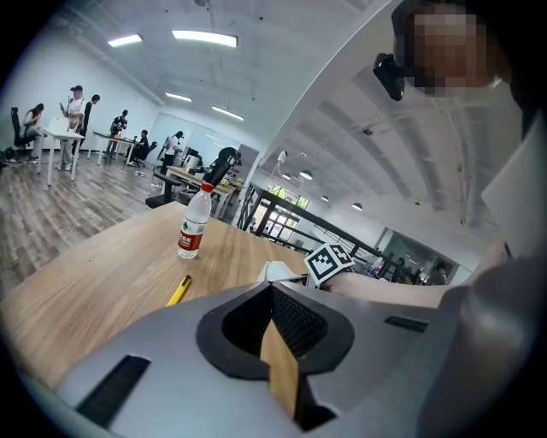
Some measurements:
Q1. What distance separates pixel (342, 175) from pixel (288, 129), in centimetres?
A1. roughly 400.6 centimetres

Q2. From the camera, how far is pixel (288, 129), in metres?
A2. roughly 2.079 metres

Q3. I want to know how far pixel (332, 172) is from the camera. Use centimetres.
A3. roughly 515.2 centimetres

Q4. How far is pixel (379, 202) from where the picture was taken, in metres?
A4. roughly 4.589 metres

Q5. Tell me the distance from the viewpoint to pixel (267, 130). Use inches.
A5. roughly 172.3 inches

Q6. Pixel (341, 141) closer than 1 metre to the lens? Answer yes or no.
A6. no

